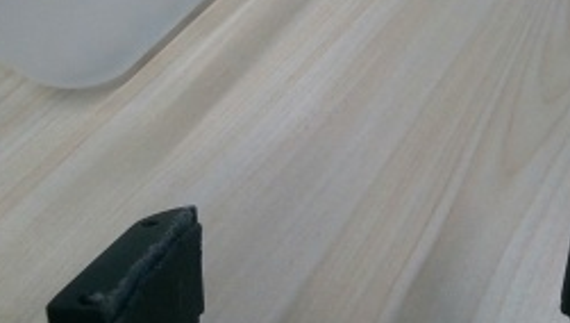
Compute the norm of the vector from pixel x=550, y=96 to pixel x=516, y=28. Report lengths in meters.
Approx. 0.036 m
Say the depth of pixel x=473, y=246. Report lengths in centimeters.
Approx. 14.5 cm
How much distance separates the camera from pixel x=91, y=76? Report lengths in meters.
Approx. 0.164 m
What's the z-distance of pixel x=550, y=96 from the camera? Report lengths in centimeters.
Approx. 18.0 cm
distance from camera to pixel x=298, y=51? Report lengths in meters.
Approx. 0.188 m
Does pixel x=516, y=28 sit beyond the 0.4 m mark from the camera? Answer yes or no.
No
